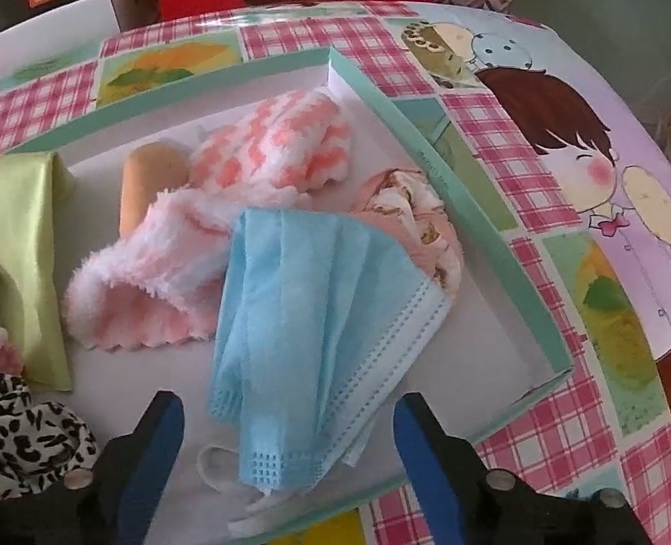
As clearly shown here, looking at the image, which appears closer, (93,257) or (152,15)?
(93,257)

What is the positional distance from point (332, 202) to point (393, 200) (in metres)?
0.041

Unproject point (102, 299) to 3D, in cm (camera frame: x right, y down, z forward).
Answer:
(-8.9, 1.0, 13.8)

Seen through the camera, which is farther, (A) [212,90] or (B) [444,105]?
(B) [444,105]

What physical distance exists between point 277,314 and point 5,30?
444 mm

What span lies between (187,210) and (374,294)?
0.226 feet

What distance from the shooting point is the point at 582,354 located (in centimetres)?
17.2

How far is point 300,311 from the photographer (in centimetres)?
12.2

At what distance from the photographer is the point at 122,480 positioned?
2.65 inches

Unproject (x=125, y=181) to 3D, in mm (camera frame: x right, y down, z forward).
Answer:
(-82, -37, 144)

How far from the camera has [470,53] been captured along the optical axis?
0.978ft

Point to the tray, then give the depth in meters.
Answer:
[491,248], 0.172 meters

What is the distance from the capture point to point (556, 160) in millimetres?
239

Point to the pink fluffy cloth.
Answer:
[144, 288]

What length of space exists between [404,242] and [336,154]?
0.233 feet

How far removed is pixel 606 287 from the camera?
0.627 ft

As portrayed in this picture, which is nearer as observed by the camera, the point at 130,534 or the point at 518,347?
the point at 130,534

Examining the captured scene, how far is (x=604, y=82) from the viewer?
30.5 cm

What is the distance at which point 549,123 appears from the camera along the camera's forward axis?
25.7cm
